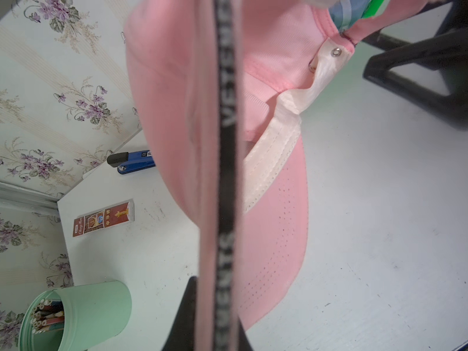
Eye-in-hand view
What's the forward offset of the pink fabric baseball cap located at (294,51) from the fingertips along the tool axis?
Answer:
Approx. 142 mm.
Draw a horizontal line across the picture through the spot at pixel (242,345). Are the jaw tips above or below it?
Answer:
In the picture, the jaw tips are above the spot at pixel (242,345).
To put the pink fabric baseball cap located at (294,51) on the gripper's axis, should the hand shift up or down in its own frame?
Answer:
Move the gripper up.
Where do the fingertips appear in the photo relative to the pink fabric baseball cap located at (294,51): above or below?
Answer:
The fingertips appear below the pink fabric baseball cap located at (294,51) in the photo.
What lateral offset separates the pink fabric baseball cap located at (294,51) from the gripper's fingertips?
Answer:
78 mm to the right, more or less.
